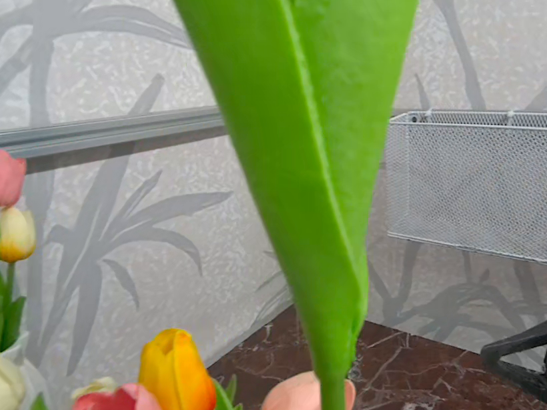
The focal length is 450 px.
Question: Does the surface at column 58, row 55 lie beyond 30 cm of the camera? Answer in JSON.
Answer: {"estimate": true}

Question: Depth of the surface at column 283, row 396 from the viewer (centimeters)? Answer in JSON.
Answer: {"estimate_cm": 20.9}

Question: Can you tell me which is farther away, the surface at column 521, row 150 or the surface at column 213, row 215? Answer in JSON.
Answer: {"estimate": "surface at column 213, row 215"}

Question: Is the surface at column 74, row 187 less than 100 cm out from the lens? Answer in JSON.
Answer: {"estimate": true}

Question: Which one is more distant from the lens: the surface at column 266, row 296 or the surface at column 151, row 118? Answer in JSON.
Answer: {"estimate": "surface at column 266, row 296"}

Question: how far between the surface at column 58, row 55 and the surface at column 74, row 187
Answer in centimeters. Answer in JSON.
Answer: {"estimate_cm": 15.4}

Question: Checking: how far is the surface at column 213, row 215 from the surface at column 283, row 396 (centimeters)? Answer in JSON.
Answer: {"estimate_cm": 62.1}

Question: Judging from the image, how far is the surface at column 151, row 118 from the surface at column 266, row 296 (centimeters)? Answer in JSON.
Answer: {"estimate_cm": 44.0}

